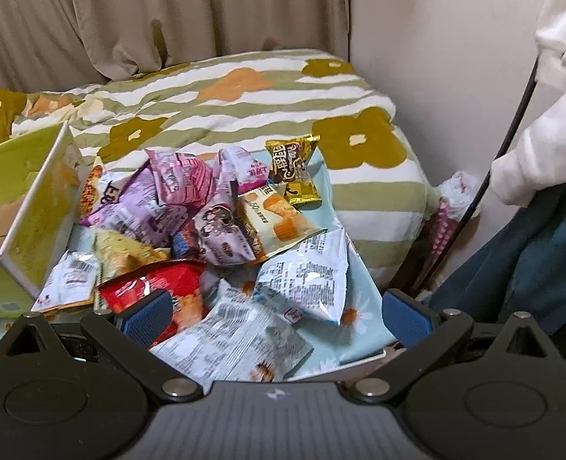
Which lies at the greater depth: the white bag at (235,343) or point (17,90)?
point (17,90)
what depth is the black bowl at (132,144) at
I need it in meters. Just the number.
Black bowl not visible.
